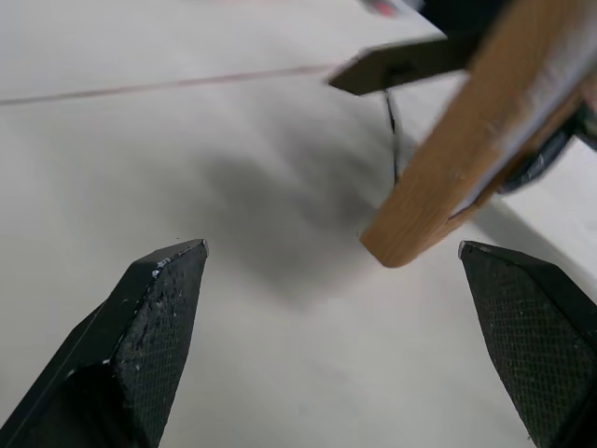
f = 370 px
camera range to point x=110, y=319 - 0.06 meters
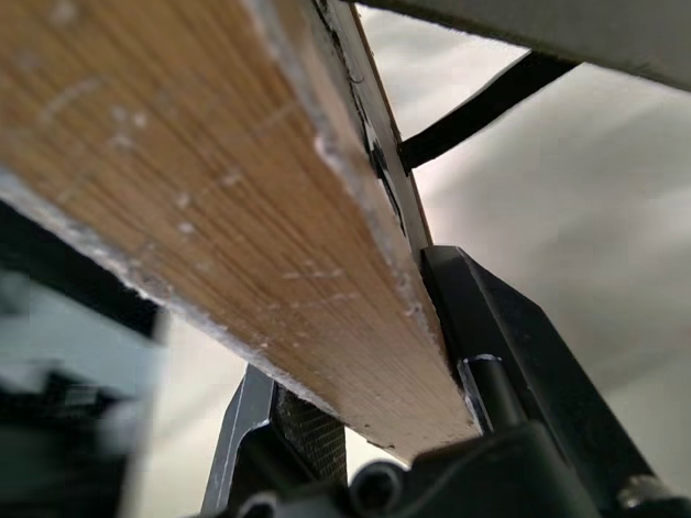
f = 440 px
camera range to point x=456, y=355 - 0.06 meters
